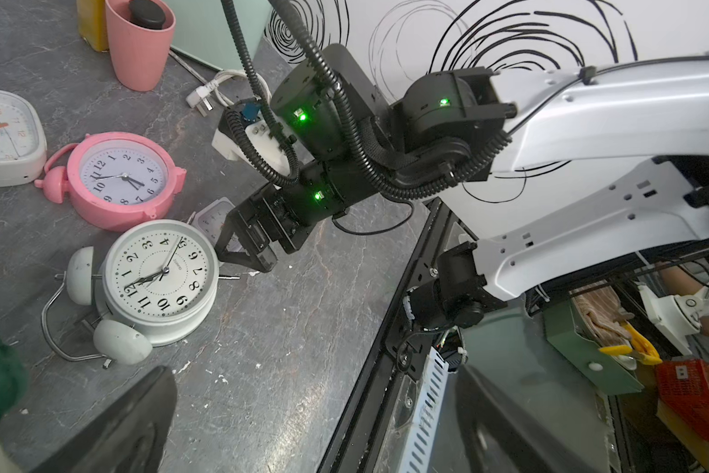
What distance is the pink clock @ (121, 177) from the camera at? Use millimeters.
The estimated depth of the pink clock @ (121, 177) from the camera is 346 millimeters.
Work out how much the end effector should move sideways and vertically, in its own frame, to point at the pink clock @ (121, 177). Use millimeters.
To center the pink clock @ (121, 177) on the tool axis, the gripper moves 222 millimeters to the left and 43 millimeters down.
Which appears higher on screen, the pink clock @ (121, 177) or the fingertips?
The pink clock @ (121, 177) is higher in the photo.
